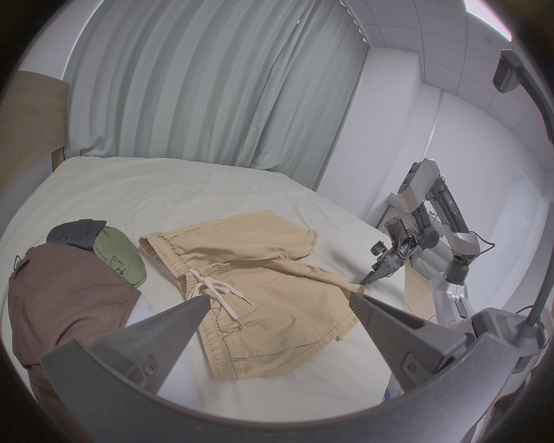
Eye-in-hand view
Please report the distance between the lens and point 194,152. In inches, please. Leave out the unit.
39.8
How far from point 322,184 is point 248,345 (inches)? Leave out the unit.
90.9
farther from camera: point 207,118 or point 336,241?
point 207,118
